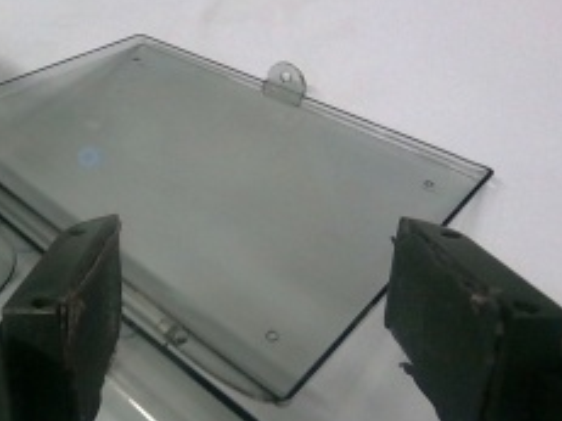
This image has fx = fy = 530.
The camera depth at the spot at (470, 266) is 84 mm.
From where the picture was taken, the spot at (448, 181) is about 202 mm away.
The range from the camera to the spot at (456, 254) is 88 mm.
Of the spot at (242, 368) and the spot at (361, 229), the lower depth value goes to the spot at (242, 368).
